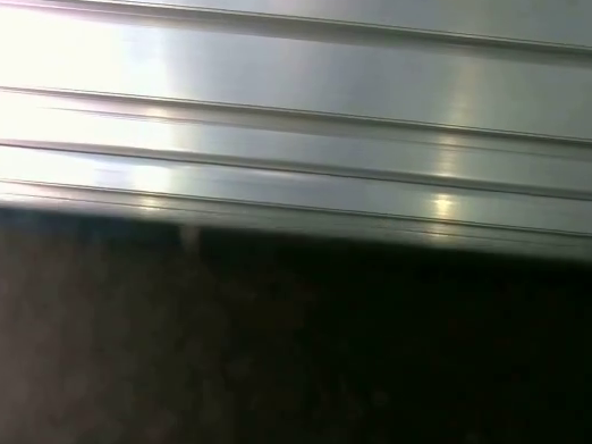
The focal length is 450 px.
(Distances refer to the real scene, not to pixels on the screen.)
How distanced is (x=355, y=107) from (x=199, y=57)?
0.071 meters

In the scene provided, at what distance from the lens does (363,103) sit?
198 mm

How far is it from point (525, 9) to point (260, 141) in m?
0.126

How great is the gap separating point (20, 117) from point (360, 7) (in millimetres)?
157

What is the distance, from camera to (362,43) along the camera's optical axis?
7.71 inches

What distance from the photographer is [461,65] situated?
0.198m

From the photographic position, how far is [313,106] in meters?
0.197

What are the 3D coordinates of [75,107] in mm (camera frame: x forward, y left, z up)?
(197, 99, 51)

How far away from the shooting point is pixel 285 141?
201mm

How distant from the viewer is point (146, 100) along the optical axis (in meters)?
0.196

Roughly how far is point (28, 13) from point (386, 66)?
15.7 centimetres

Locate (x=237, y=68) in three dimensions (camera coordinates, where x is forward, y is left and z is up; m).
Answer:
(0.194, 0.025, 0.066)

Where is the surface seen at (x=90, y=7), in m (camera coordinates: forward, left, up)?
(0.190, 0.089, 0.093)

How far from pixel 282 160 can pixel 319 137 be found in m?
0.019

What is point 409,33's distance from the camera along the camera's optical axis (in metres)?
0.195

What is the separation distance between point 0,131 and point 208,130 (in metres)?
0.094

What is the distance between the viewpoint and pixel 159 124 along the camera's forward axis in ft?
0.649

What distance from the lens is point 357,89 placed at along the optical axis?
197mm
